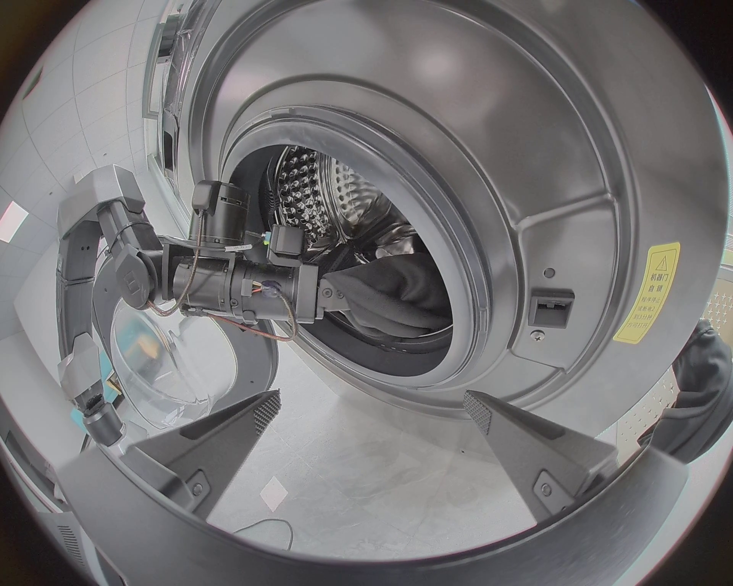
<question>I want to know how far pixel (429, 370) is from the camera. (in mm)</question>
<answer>189 mm</answer>
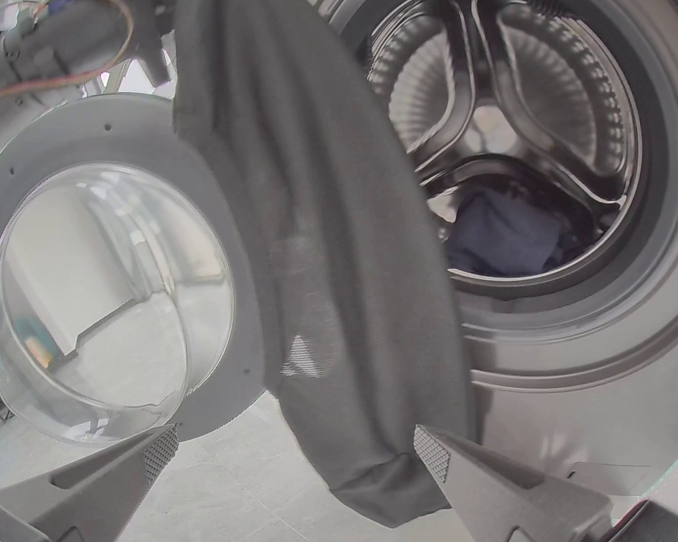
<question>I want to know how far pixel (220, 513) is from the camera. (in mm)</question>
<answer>317 mm</answer>
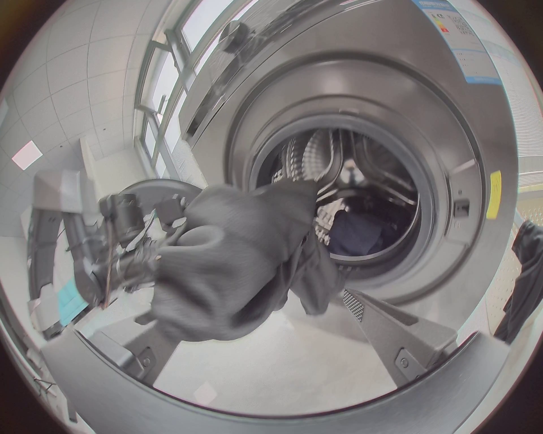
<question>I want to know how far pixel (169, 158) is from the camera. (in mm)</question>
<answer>2189 mm</answer>
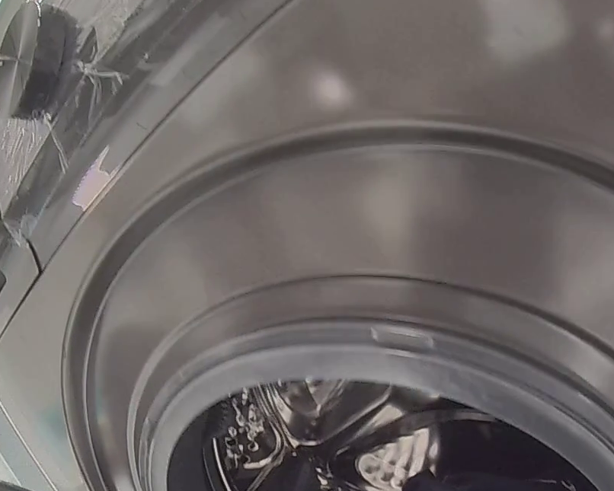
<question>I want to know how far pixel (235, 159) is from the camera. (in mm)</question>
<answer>144 mm</answer>
